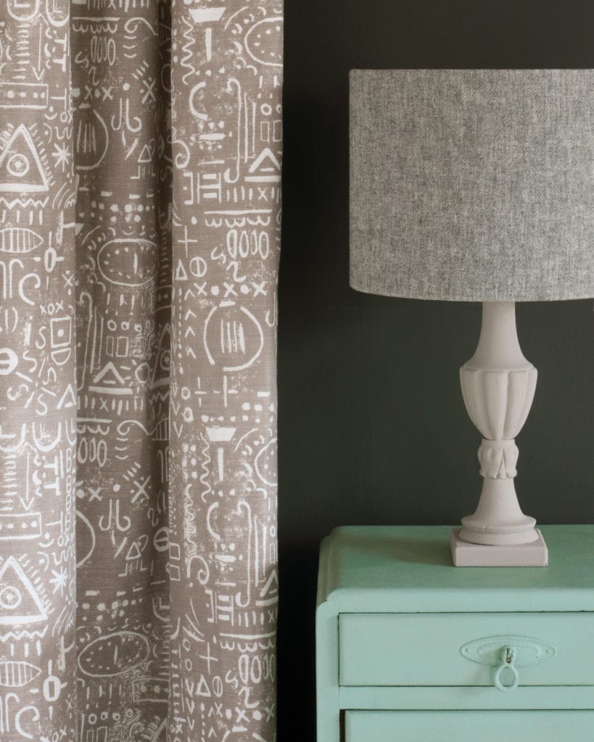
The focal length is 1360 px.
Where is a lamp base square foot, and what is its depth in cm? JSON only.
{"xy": [498, 553], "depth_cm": 161.9}
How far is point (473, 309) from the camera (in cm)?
180.9
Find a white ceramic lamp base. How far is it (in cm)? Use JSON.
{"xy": [499, 451], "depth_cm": 162.3}
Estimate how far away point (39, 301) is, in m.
1.635
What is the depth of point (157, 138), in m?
1.727
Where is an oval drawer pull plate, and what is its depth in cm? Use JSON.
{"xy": [508, 656], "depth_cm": 155.2}
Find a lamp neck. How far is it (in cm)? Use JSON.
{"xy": [498, 339], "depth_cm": 160.0}
